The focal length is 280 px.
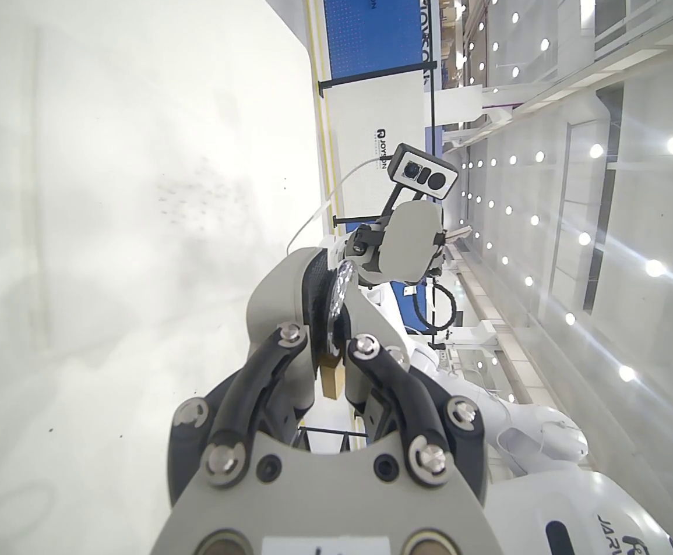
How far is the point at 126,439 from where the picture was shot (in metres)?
0.213

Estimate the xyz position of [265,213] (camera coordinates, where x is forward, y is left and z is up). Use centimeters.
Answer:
(42.3, 10.7, 9.8)

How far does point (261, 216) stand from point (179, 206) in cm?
15.9

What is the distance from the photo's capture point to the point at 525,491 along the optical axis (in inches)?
14.39

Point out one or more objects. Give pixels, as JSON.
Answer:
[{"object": "padlock", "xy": [330, 380]}, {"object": "key", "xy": [458, 235]}]

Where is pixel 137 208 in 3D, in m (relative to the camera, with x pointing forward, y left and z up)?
(0.216, 0.159, 0.055)

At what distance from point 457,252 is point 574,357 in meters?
3.279

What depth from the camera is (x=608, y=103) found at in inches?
131.34

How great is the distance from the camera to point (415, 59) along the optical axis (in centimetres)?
235.8

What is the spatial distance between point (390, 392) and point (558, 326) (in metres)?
5.977

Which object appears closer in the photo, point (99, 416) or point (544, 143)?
point (99, 416)

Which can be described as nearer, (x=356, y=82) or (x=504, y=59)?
(x=356, y=82)

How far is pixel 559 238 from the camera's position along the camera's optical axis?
177.04 inches

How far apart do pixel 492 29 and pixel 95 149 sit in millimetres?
7289

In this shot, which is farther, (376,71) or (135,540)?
(376,71)

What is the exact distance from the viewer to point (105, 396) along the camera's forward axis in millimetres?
197

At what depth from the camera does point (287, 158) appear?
1.626ft

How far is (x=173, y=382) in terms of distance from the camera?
0.854ft
